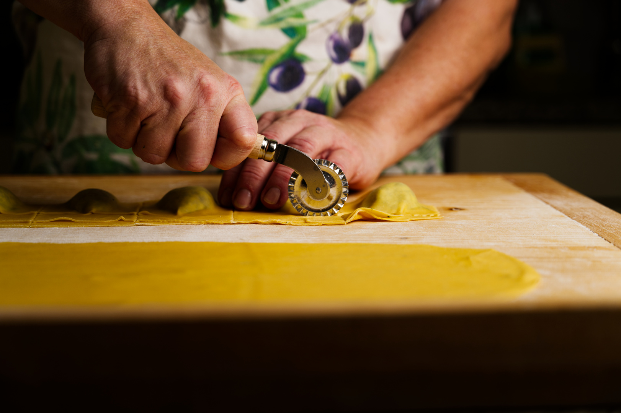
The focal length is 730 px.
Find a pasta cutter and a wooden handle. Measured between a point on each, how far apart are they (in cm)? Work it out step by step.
Pasta cutter: pixel (305, 177), depth ≈ 44.0 cm
Wooden handle: pixel (104, 114), depth ≈ 42.6 cm
Gap across the image ≈ 12.2 cm
Depth gap = 44.0 - 42.6 = 1.4 cm
Distance = sqrt(gap across the image^2 + depth gap^2) = sqrt(12.2^2 + 1.4^2) = 12.3 cm
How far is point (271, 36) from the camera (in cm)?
55.0
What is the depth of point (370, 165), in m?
0.513
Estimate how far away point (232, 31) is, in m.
0.546
